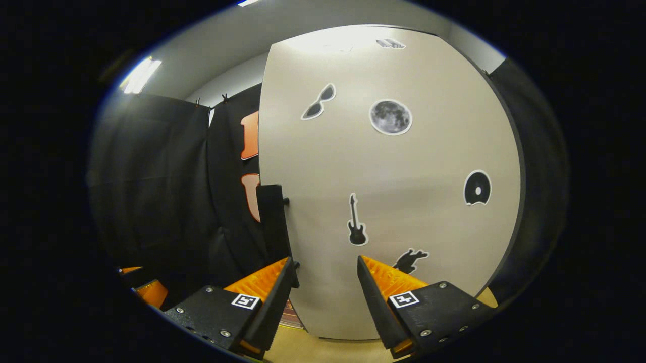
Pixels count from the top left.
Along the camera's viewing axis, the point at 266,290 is 0.081m out.
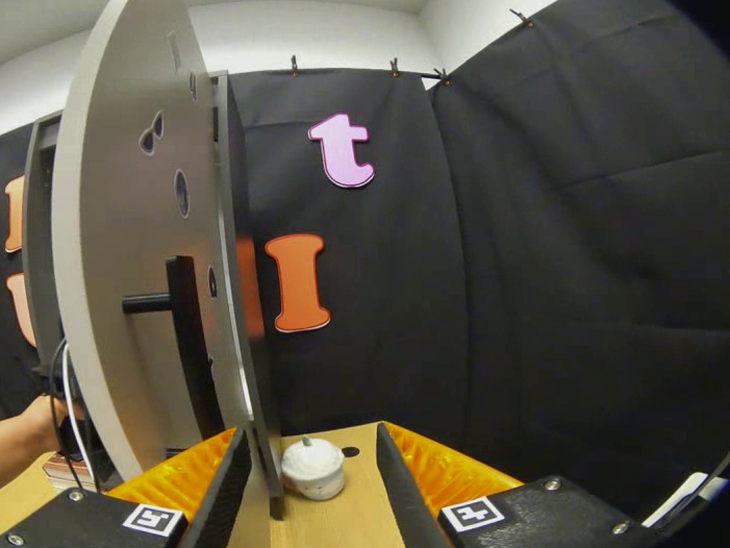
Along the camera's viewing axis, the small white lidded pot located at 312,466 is 0.571m out.
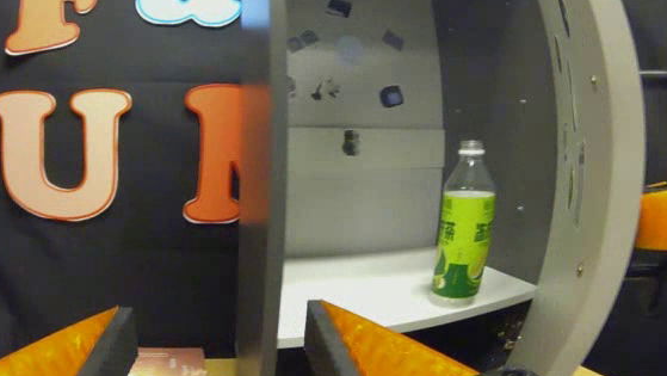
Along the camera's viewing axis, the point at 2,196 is 0.577m out.
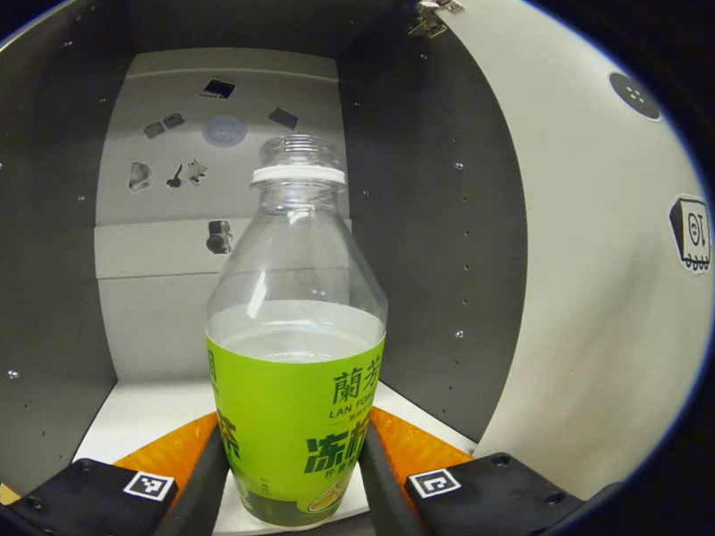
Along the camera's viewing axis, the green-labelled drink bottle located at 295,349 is 0.075m out.
